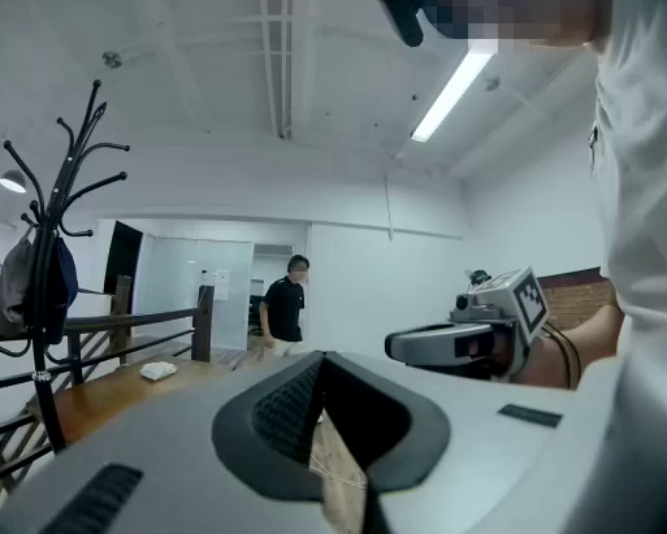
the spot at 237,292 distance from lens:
155.0 in.
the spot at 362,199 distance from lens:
100.3 in.
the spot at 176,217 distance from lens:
84.0 in.
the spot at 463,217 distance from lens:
113.9 in.
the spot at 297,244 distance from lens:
171.3 in.
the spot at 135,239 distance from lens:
121.9 in.
